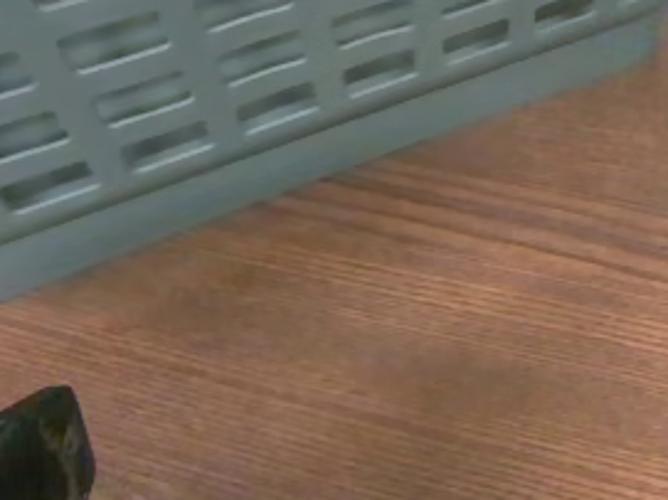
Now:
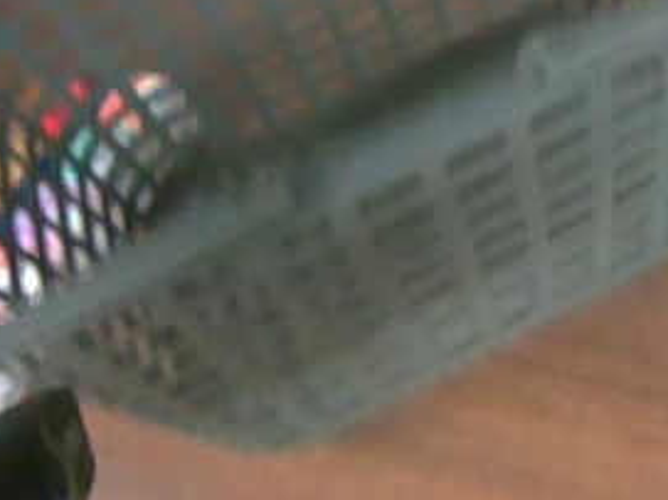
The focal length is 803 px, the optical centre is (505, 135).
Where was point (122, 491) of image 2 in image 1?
out of view
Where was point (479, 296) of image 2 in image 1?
out of view
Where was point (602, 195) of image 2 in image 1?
out of view
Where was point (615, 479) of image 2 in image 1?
[528, 350]
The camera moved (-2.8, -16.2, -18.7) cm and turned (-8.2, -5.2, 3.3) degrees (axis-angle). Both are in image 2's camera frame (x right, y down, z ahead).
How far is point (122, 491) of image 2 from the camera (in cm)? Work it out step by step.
Match in image 1: out of view, so can't triangulate
Estimated depth ≈ 48.0 cm
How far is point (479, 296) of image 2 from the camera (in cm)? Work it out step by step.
Match in image 1: out of view, so can't triangulate
Estimated depth ≈ 40.7 cm
